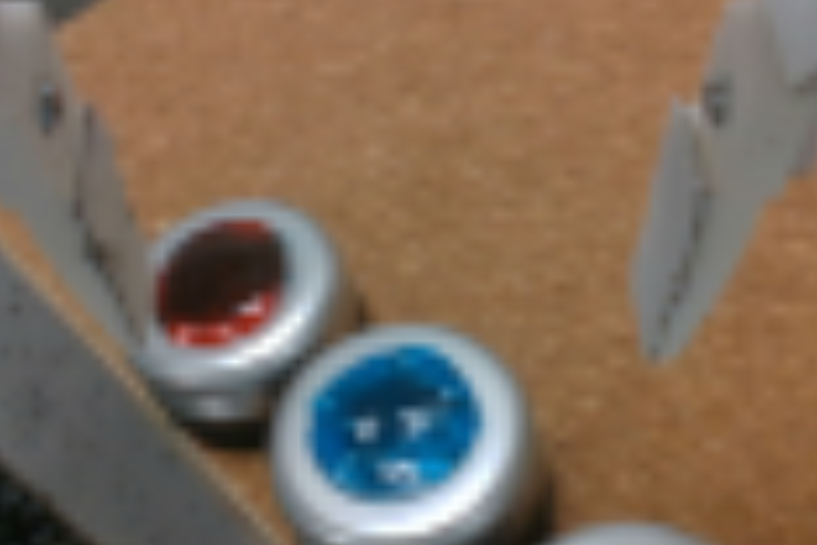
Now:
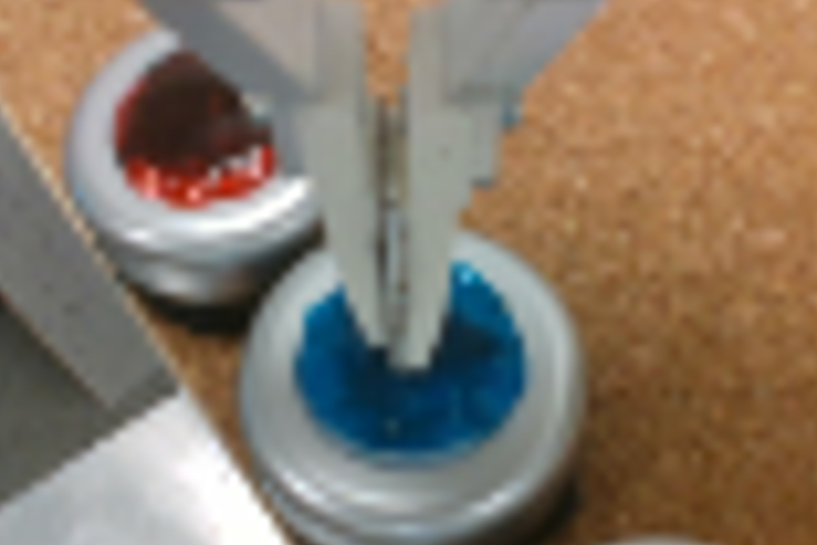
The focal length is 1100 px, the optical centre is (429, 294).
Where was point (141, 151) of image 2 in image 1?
[176, 312]
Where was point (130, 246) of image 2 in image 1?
[180, 388]
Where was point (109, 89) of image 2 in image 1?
[150, 269]
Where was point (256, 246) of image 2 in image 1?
[273, 366]
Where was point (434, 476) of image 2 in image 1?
[428, 505]
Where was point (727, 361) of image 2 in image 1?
[664, 395]
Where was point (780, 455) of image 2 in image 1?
[717, 459]
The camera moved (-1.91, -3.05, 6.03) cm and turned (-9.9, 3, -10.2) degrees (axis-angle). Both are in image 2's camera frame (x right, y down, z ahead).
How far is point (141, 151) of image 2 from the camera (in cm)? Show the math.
In image 1: (176, 312)
Lens distortion: small
With the camera's turn undone = (176, 312) rotated by (9.9, -3, 10.2) degrees = (128, 68)
Shift in y = 68 - 151 = -83 px
Pixels from centre = 68 - 294 = -226 px
Depth = (focal length * move down - pixels from centre * move ahead) / shift = (1100 * (-3.05) - (-226) * 6.03) / (-83) = (-3355 - (-1362.78)) / (-83) = -1992.22 / (-83) = 24.0 cm
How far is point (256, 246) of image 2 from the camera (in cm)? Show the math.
In image 1: (273, 366)
Lens distortion: small
With the camera's turn undone = (273, 366) rotated by (9.9, -3, 10.2) degrees = (219, 142)
Shift in y = 142 - 246 = -104 px
Pixels from centre = 142 - 294 = -152 px
Depth = (focal length * move down - pixels from centre * move ahead) / shift = (1100 * (-3.05) - (-152) * 6.03) / (-104) = (-3355 - (-916.56)) / (-104) = -2438.44 / (-104) = 23.4 cm
